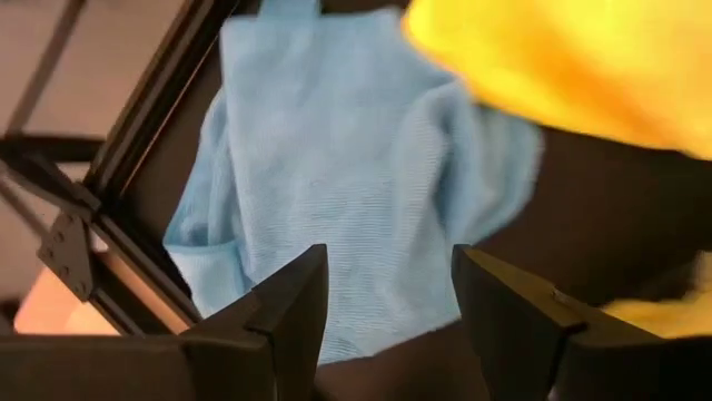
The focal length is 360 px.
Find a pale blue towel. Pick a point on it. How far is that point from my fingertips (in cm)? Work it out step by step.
Where the fingertips would meet: at (391, 267), depth ≈ 11.0 cm
Pale blue towel: at (333, 177), depth ≈ 24.2 cm
Forward = object depth - fingertip depth = 24.2 - 11.0 = 13.2 cm
Right of the fingertips ≈ -2.7 cm
Down from the fingertips ≈ -3.7 cm
Distance = sqrt(forward^2 + right^2 + down^2) = sqrt(13.2^2 + (-2.7)^2 + (-3.7)^2) = 14.0 cm
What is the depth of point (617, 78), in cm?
17.5
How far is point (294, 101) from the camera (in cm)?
23.8
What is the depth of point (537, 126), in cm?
21.3
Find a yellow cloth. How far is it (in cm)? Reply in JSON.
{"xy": [556, 56], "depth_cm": 18.3}
